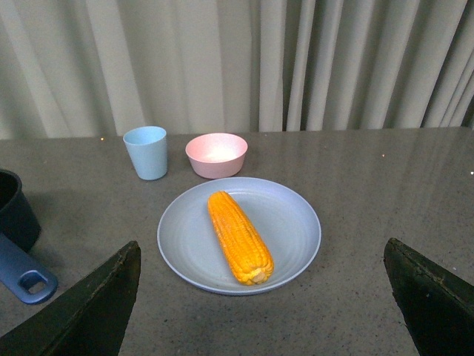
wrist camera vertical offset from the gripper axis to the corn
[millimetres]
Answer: 178 millimeters down in the tool frame.
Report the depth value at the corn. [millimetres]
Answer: Roughly 345 millimeters from the viewpoint.
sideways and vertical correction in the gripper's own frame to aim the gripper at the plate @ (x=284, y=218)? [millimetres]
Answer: It's 63 millimeters right and 207 millimeters down.
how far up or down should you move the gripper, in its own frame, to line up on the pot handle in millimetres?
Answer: The pot handle is 140 millimeters down.
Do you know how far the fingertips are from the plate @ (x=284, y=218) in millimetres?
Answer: Distance is 362 millimeters.
